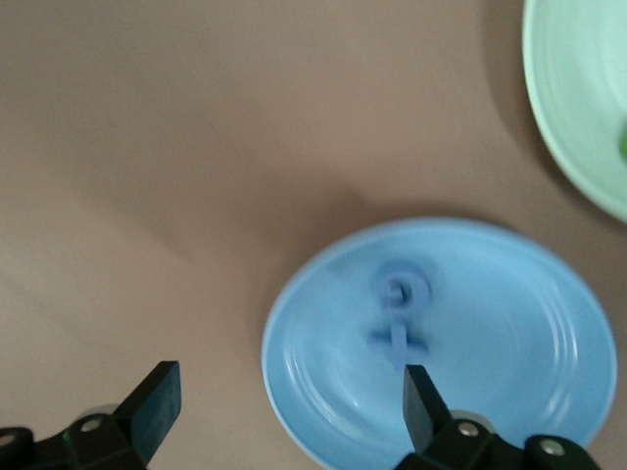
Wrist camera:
[request] To group a napkin with the mint green plate located at [573, 38], which side of the photo, right or left, should it be placed on?
[reply] right
[request] Would turning the camera right reduce the error in centring the mint green plate located at [573, 38]?
[reply] yes
